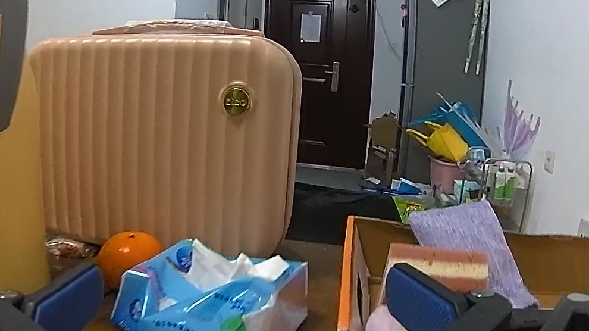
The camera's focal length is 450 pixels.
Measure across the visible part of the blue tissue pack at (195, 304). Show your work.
Actual size ≈ 14.2 cm
Edge pixels: (119, 289), (300, 325)
Apparent size = sqrt((300 - 119)^2 + (325 - 289)^2) = 185 px
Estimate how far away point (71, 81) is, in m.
0.436
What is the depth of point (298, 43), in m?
4.569
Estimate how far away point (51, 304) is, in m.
0.104
